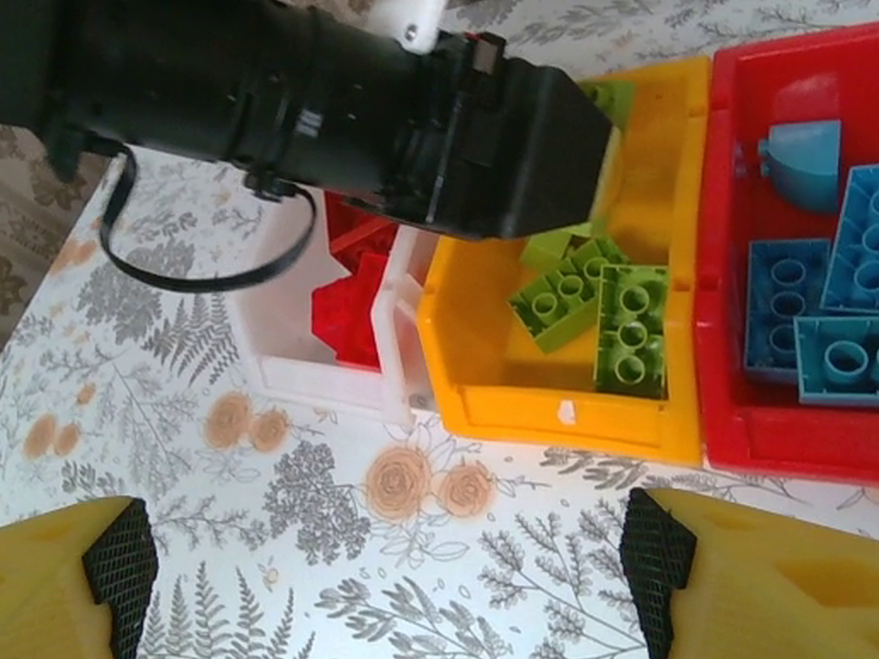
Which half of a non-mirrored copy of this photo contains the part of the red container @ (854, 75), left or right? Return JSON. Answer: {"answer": "right"}
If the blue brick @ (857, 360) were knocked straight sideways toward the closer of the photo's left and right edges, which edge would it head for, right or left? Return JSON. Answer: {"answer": "right"}
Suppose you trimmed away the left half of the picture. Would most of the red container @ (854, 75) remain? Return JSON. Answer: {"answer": "yes"}
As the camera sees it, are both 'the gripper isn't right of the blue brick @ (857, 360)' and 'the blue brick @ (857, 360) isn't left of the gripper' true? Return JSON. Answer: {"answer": "yes"}
